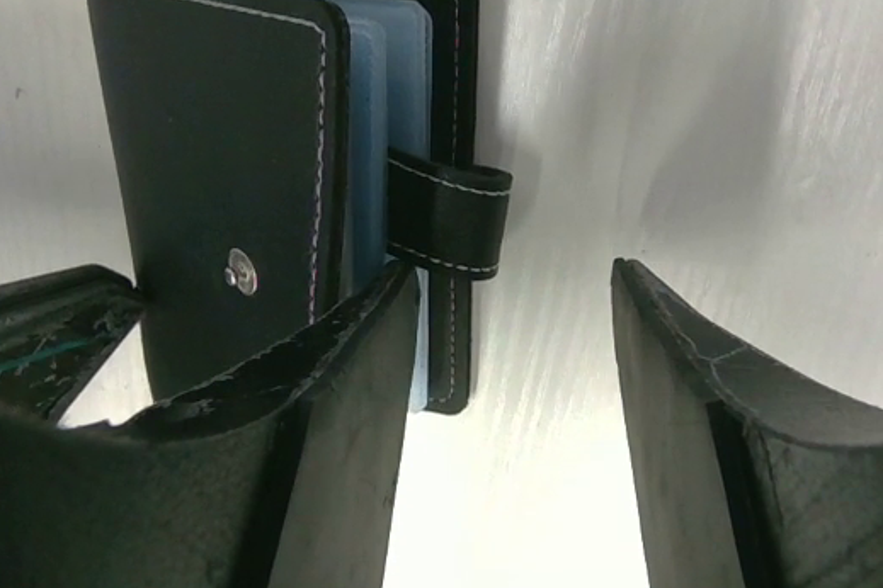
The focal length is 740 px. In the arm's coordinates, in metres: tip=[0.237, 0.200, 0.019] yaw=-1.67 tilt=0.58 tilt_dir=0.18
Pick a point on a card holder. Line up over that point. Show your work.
Card holder: at (223, 34)
Where the gripper would land: (521, 248)
Error right in the picture: about -0.046 m
Error up in the picture: about 0.049 m
Picture right, in the arm's axes = (cos(yaw), sin(yaw)) = (cos(-1.67), sin(-1.67)) = (-0.099, -0.995)
Picture up, in the arm's axes = (-sin(yaw), cos(yaw)) = (0.995, -0.099)
Move = error right * picture right + error up * picture up = -0.046 * (-0.099, -0.995) + 0.049 * (0.995, -0.099) = (0.053, 0.041) m
Target = tip + move = (0.237, 0.200) + (0.053, 0.041) = (0.290, 0.241) m
Length of the move = sqrt(0.053^2 + 0.041^2) = 0.067 m
Lined up before moving (within 0.02 m)? 0.067 >= 0.02, so no
